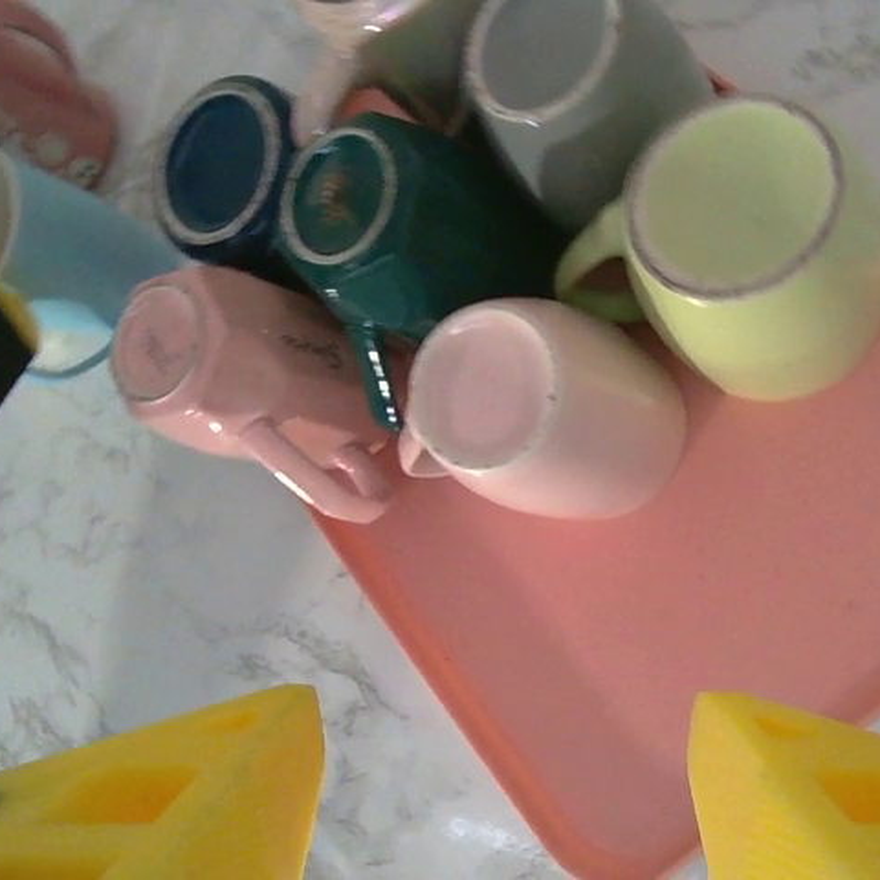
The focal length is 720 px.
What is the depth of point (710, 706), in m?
0.085
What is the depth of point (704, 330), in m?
0.208
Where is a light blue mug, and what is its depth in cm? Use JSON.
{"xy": [8, 228], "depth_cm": 36.7}
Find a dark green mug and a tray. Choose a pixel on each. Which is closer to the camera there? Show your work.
Dark green mug: at (406, 230), depth ≈ 23.2 cm
Tray: at (838, 536), depth ≈ 26.6 cm
Comparison: 23.2 < 26.6
Closer to the camera: dark green mug
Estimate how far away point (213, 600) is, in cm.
40.2
